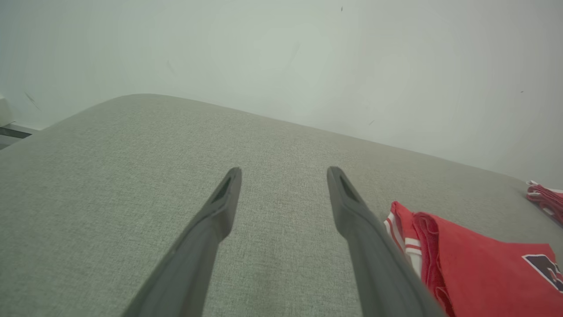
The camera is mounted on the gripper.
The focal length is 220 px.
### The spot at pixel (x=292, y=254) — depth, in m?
0.189m

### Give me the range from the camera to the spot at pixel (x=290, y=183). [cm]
26.0cm

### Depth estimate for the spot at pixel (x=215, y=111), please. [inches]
15.9in

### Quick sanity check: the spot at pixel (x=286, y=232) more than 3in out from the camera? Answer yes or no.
yes

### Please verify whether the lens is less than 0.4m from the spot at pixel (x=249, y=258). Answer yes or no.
yes

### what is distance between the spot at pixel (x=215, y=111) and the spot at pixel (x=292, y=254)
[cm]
31.7cm

